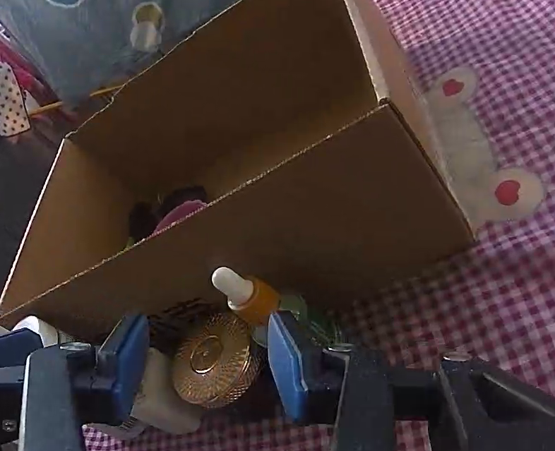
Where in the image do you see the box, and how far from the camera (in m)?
(284, 225), 0.258 m

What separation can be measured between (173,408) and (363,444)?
0.261 meters

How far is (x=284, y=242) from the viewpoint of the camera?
268mm

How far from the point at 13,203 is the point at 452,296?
1335 mm

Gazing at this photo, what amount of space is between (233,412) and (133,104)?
28.9 cm

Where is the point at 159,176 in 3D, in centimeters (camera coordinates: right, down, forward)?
(-11.5, -4.8, 50.9)

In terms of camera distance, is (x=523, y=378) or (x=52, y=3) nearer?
(x=523, y=378)

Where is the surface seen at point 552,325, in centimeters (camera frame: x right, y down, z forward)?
(13.1, 4.8, 22.3)

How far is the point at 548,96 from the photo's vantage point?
29.5 centimetres

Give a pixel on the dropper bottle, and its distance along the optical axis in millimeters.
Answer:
(249, 292), 244 millimeters

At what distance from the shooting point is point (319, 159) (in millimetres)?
228

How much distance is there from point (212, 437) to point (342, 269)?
5.19 inches

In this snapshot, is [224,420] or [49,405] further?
[224,420]

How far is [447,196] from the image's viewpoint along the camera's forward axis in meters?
0.249

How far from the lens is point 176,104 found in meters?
0.452

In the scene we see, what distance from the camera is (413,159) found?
230 millimetres

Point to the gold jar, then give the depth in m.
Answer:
(215, 357), 0.287 m

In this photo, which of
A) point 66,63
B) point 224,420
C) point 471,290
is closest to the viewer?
point 471,290

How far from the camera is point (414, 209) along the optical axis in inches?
9.98

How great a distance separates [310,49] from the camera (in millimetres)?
411
